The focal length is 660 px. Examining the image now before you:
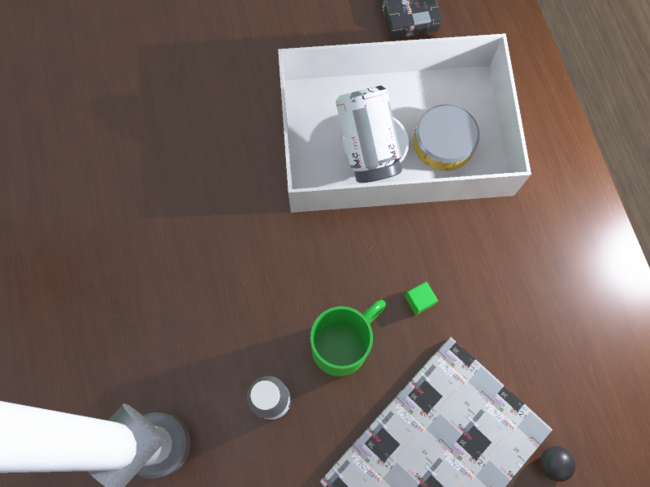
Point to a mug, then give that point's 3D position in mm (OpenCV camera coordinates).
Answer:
[343,338], at (23, 120, 829)

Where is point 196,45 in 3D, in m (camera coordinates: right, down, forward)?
(-0.185, -0.285, 0.949)

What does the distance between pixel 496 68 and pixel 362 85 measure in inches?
7.27

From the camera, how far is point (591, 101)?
1287 millimetres

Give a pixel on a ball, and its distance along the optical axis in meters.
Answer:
(557, 463), 0.756 meters

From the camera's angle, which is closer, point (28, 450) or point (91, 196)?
point (28, 450)

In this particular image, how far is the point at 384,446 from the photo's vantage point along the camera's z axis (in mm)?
778

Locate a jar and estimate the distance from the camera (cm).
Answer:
(370, 134), 79.5 cm

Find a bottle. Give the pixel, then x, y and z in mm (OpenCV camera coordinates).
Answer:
[269,398], at (-59, 163, 696)

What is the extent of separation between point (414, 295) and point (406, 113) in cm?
26.3

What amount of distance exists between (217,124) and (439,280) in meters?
0.37

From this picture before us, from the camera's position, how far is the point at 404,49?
0.88m

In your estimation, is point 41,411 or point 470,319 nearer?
point 41,411

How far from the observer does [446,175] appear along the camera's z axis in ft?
2.93

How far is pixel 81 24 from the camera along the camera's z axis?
0.96m

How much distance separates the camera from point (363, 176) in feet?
2.68

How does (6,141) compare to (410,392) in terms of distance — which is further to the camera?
(6,141)

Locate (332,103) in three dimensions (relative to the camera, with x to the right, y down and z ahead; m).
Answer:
(0.011, -0.195, 0.921)

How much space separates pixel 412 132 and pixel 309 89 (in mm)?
156

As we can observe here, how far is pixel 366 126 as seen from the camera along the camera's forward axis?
79.3 cm

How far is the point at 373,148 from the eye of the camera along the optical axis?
2.622 ft
